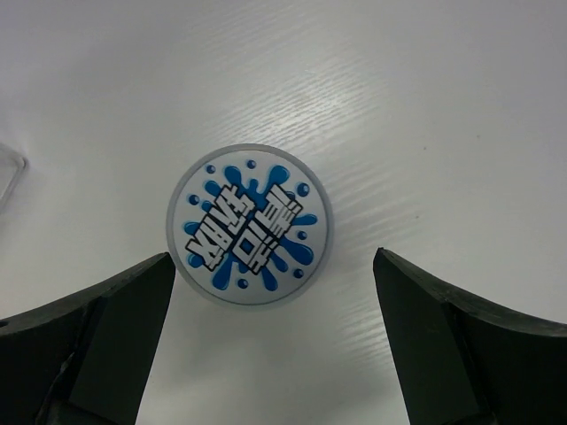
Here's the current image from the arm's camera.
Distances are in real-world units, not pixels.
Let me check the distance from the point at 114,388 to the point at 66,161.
155 millimetres
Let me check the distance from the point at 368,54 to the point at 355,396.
200 millimetres
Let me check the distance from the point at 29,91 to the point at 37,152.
36 millimetres
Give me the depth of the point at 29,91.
203 millimetres
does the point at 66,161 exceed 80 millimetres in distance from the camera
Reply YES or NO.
YES
